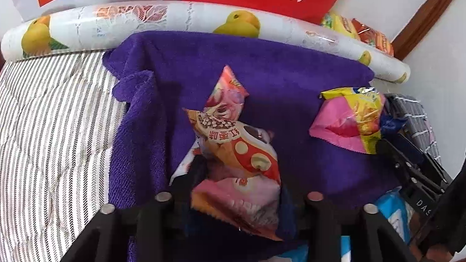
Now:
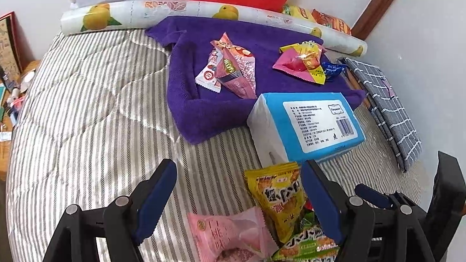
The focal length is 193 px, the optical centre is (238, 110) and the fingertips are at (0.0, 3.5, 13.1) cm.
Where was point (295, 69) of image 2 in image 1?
[342, 134]
